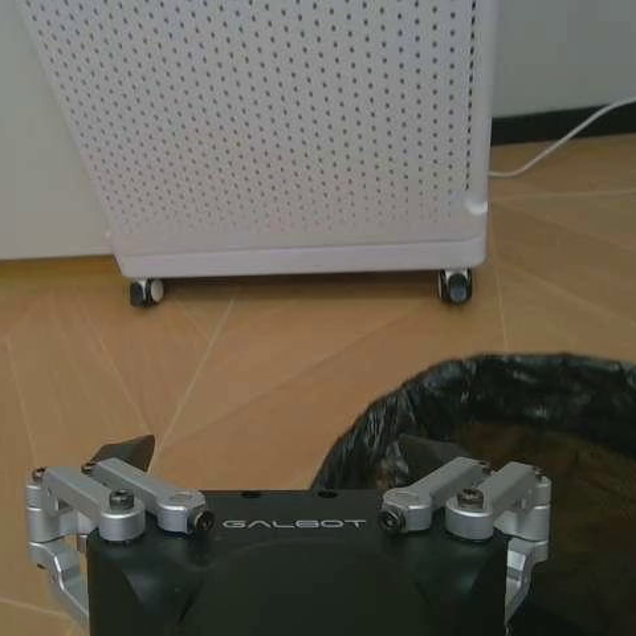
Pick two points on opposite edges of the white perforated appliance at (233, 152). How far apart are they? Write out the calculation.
Real size ≈ 52.5 cm
Edge pixels: (81, 152), (488, 152)
Size in the image = 488 - 81 = 407 px
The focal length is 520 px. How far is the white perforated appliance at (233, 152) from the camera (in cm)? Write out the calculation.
Distance = focal length * real size / size in the image = 520 * 52.5 / 407 = 67.1 cm
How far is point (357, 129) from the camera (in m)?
0.605
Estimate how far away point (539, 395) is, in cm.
27.9
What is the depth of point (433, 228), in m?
0.658
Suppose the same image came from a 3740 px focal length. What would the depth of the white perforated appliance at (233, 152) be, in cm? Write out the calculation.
Distance = focal length * real size / size in the image = 3740 * 52.5 / 407 = 482.4 cm
